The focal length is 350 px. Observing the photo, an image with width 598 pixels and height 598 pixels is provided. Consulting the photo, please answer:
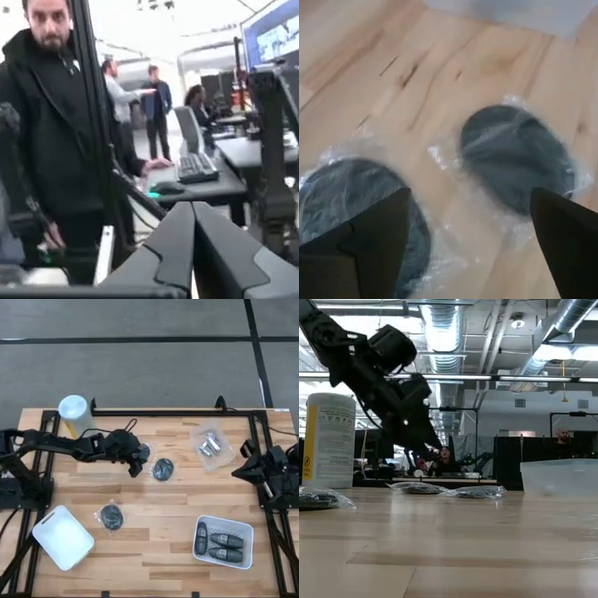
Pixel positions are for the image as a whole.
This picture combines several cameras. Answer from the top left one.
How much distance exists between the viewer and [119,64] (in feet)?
15.308

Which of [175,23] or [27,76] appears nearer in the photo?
[27,76]

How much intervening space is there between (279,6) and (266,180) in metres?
0.869

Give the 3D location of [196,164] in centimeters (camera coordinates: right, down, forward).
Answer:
(19.6, 6.1, 145.3)

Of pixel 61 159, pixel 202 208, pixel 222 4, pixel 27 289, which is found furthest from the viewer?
pixel 222 4

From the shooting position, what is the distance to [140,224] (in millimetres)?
910

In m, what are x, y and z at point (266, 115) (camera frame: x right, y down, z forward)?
(0.226, -0.066, 0.676)

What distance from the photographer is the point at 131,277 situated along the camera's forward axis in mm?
61

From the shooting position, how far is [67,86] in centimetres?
115.8

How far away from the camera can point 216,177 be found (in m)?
1.271

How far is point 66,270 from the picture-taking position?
896 millimetres

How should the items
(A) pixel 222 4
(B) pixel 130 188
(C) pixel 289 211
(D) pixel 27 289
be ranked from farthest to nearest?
(A) pixel 222 4
(B) pixel 130 188
(C) pixel 289 211
(D) pixel 27 289

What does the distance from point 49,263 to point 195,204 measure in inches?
35.36

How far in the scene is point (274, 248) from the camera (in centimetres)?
74.0

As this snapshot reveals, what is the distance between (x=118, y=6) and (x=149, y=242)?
4.923 meters

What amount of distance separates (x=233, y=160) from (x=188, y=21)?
3847 millimetres

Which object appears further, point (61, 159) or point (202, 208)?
point (61, 159)

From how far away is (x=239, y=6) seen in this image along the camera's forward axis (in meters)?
4.578

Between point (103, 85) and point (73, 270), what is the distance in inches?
18.42

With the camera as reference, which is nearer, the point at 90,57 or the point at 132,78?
the point at 90,57

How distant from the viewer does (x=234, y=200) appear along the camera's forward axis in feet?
3.773

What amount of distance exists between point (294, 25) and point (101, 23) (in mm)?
3817

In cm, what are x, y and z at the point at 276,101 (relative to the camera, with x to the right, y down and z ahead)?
(24.2, -9.2, 66.3)
